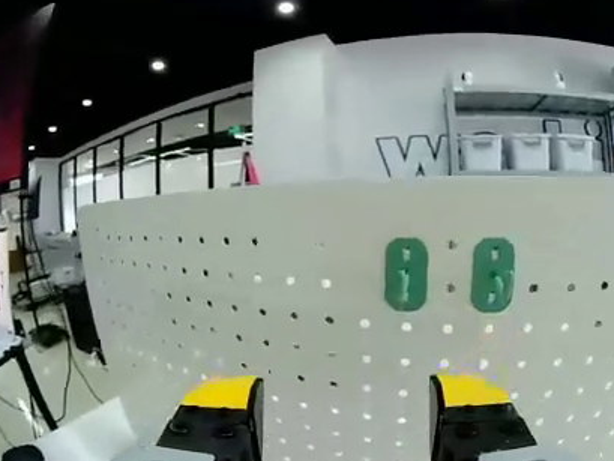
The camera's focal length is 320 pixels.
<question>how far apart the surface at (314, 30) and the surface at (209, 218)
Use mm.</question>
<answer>My estimate is 3080 millimetres.</answer>
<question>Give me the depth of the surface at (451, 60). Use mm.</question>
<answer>I'd estimate 2215 millimetres.</answer>
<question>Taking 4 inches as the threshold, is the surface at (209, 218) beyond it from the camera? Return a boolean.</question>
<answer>true</answer>
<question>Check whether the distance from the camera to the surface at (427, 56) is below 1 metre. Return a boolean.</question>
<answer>false</answer>
